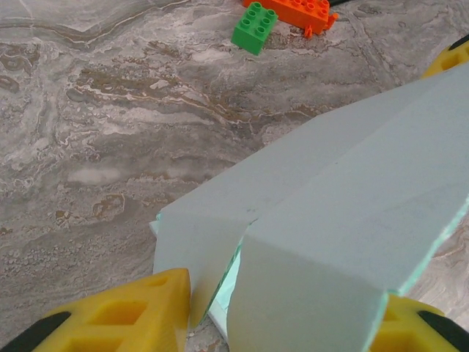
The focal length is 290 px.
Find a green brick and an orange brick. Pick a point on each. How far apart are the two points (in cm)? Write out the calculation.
Green brick: pixel (254, 30), depth: about 28.1 cm
Orange brick: pixel (293, 11), depth: about 31.6 cm
Gap across the image: about 6.0 cm
Depth gap = 31.6 - 28.1 = 3.5 cm
Distance = sqrt(gap across the image^2 + depth gap^2) = sqrt(6.0^2 + 3.5^2) = 6.9 cm
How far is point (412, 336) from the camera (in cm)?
5.6
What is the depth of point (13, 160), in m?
0.193
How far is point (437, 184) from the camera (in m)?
0.068
